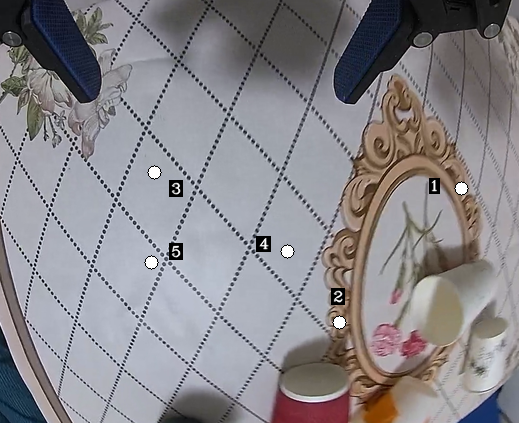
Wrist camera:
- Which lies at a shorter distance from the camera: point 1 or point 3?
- point 3
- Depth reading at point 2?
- 24.3 cm
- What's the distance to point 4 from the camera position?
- 22.9 cm
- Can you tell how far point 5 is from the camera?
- 21.4 cm
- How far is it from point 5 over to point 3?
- 7.2 cm
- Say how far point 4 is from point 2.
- 8.9 cm
